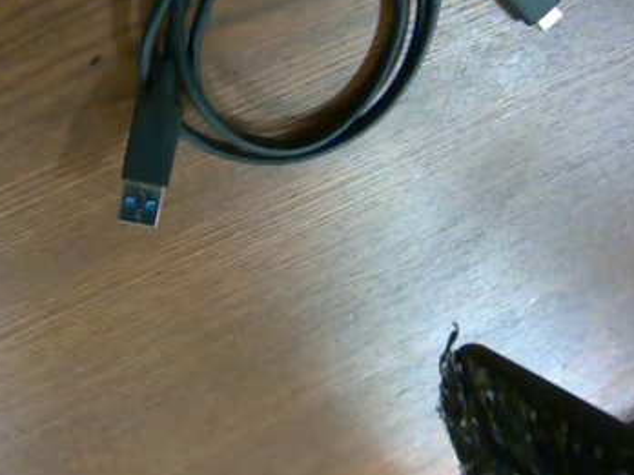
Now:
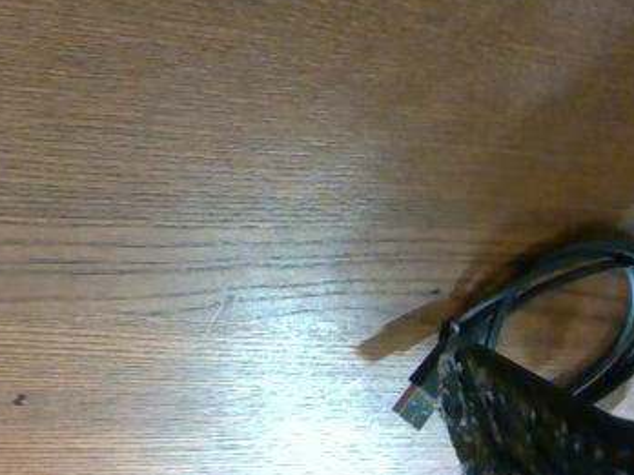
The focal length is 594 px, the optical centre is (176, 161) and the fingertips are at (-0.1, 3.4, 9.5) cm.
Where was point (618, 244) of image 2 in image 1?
out of view
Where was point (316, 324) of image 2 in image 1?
out of view
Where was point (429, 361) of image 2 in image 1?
[135, 142]
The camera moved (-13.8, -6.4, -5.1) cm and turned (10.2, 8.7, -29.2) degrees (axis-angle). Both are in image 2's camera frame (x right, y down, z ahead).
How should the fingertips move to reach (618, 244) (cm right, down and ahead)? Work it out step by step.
Match in image 1: out of view, so can't triangulate
Estimated depth ≈ 22.3 cm
Right of the camera ≈ 16.9 cm
Down from the camera ≈ 3.2 cm
From the fingertips = (right, down, depth) − fingertips = (16.9, 3.2, 22.3) − (-0.1, 3.4, 9.5) = (17.0, -0.2, 12.8) cm
Would closing now pinch that exact spot? no
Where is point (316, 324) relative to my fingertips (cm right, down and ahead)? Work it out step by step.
Match in image 1: out of view, so can't triangulate
Estimated depth ≈ 21.8 cm
Right of the camera = (x − centre x) × depth / focal length = (316 − 176) × 21.8 / 594 = 5.1 cm
Down from the camera = (y − centre y) × depth / focal length = (324 − 161) × 21.8 / 594 = 6.0 cm
From the fingertips = (right, down, depth) − fingertips = (5.1, 6.0, 21.8) − (-0.1, 3.4, 9.5) = (5.2, 2.6, 12.3) cm
Would closing now pinch that exact spot? no
